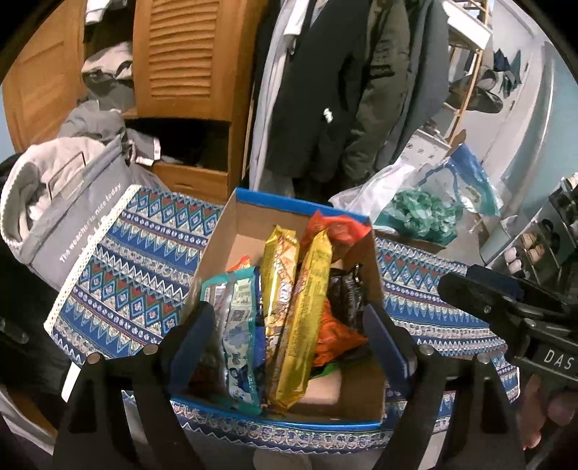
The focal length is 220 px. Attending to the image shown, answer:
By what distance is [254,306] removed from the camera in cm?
21.2

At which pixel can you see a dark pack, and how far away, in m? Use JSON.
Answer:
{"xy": [347, 293], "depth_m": 0.279}

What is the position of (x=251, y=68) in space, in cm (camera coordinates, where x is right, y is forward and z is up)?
(-11.2, 51.5, 53.6)

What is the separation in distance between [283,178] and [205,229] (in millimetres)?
469

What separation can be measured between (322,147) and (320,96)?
0.15 m

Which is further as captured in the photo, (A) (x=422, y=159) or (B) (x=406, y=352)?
(A) (x=422, y=159)

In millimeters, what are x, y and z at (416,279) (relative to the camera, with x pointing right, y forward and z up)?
(286, 430, -79)

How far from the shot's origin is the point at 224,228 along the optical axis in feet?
1.07

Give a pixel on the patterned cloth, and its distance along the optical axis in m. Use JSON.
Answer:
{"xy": [137, 275], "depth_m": 0.335}

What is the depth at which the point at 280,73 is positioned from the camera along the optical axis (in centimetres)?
46.3

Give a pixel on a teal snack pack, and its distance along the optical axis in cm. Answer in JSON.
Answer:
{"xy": [238, 325], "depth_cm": 20.8}

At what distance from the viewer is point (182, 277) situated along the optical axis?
14.11 inches

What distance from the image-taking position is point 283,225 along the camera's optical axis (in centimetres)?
38.7

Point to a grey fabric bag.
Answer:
(72,217)

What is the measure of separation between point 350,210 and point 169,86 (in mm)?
687

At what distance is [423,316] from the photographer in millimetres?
384

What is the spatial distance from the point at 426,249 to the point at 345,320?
21.33 inches

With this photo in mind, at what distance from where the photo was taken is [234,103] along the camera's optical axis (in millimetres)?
549

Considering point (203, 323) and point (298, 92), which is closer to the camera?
point (203, 323)

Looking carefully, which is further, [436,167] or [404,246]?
[436,167]

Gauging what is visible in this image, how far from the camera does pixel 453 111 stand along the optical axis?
0.54 meters

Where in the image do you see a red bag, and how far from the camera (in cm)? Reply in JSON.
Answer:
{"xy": [340, 228], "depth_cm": 30.2}
